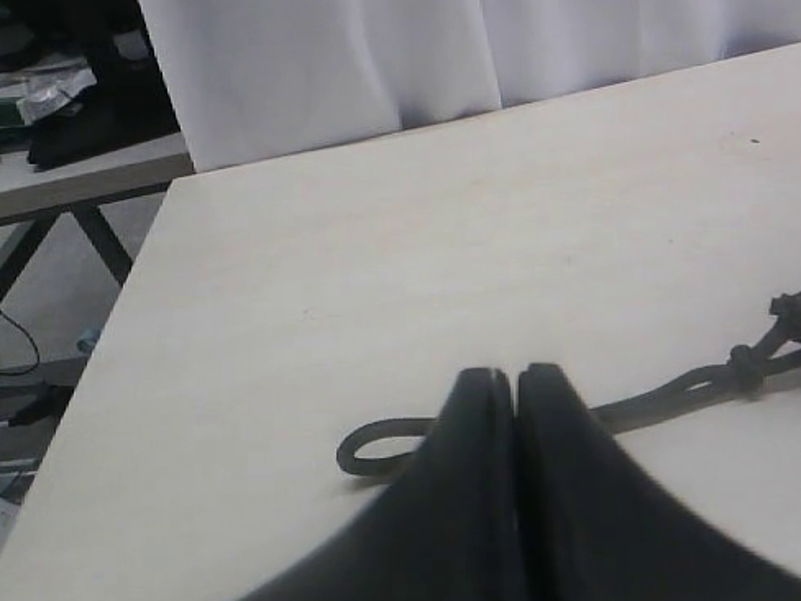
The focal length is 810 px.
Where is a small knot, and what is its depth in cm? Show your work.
Location: (746, 368)
Edges: (734, 347), (756, 389)
Apparent size = sqrt((756 - 734)^2 + (389 - 347)^2) = 47 px
Real size: about 2.3 cm
Depth = focal length * real size / apparent size = 810 * 2.3 / 47 = 39.6 cm
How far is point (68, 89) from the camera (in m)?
0.87
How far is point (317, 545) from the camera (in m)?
0.34
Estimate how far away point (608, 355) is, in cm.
40.6
